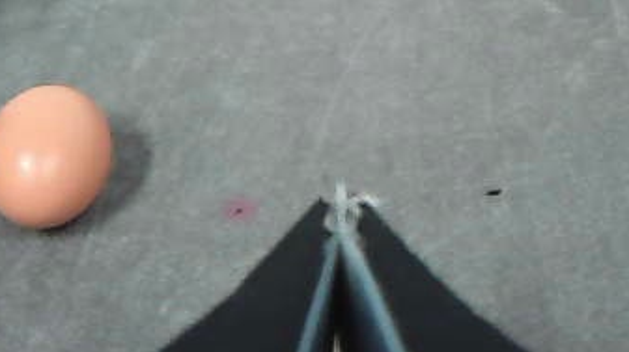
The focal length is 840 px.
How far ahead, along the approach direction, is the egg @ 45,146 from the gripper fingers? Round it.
14 centimetres.

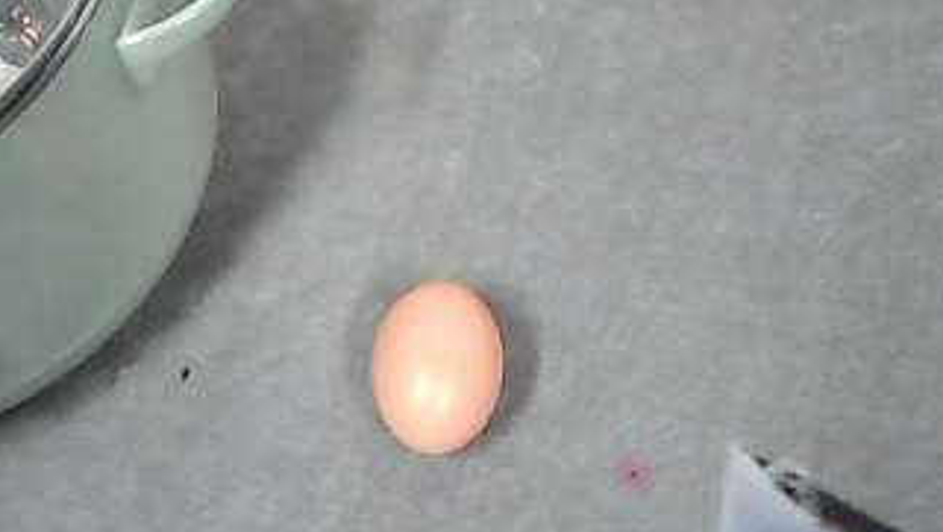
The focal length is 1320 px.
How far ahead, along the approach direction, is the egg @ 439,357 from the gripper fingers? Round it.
26 centimetres.

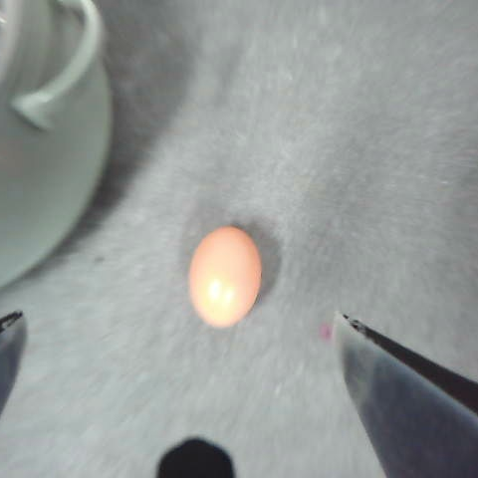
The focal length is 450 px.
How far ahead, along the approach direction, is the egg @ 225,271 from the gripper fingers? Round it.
12 centimetres.

